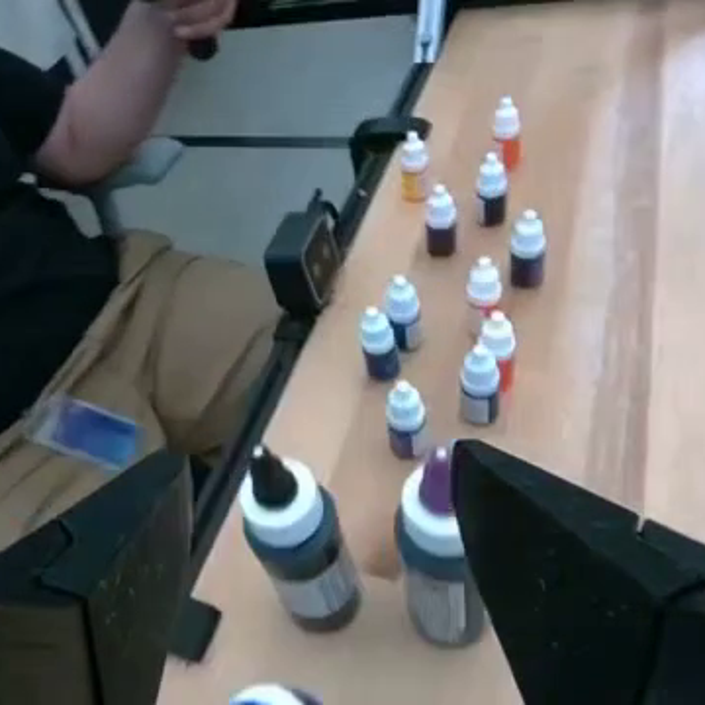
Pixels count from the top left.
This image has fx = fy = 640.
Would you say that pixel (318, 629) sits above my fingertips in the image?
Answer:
No.
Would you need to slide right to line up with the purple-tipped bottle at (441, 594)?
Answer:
Yes
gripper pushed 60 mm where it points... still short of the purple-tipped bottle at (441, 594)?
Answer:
Yes
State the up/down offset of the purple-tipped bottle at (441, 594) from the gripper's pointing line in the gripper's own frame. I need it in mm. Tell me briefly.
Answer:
Nudge it 97 mm down.
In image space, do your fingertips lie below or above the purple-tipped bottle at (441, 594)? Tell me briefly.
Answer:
In the picture, the fingertips are above the purple-tipped bottle at (441, 594).
